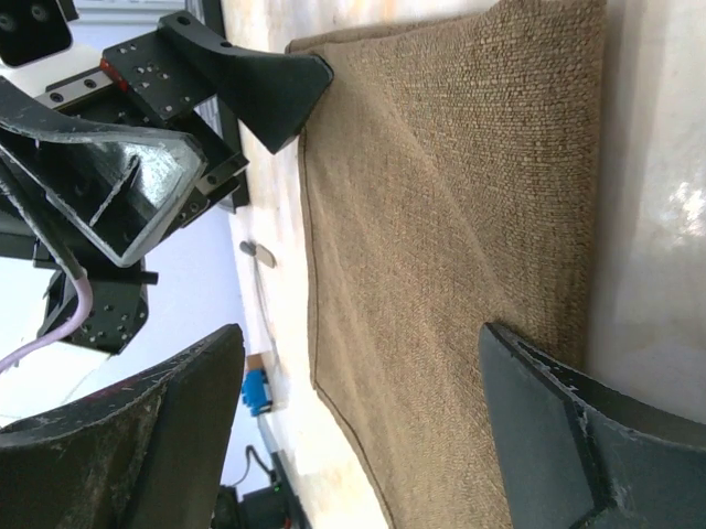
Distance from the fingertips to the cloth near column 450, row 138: 7 centimetres.
